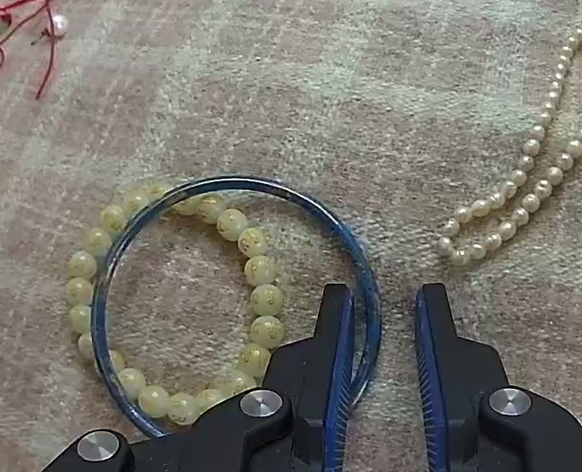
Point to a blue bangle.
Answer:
(187,212)

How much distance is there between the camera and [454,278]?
0.122m

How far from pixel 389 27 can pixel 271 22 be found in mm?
37

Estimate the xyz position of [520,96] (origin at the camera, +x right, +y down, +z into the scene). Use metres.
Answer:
(0.063, -0.038, 0.134)

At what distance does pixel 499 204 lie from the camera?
0.409 ft

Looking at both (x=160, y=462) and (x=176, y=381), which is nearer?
(x=160, y=462)

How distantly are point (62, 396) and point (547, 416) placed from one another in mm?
118

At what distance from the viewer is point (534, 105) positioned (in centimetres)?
13.2

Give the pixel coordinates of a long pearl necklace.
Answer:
(569, 108)

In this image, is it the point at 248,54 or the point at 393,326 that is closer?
the point at 393,326

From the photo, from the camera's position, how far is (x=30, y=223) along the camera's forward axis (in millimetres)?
151

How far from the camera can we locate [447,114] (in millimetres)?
136

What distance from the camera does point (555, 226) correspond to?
12.0cm

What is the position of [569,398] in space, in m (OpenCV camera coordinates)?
(0.061, 0.039, 0.106)

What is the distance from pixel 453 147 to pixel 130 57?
0.354ft

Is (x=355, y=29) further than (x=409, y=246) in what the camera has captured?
Yes

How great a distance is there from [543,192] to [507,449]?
0.074 metres

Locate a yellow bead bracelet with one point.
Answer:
[82, 272]

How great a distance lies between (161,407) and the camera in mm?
123

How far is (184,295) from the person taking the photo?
0.134 meters
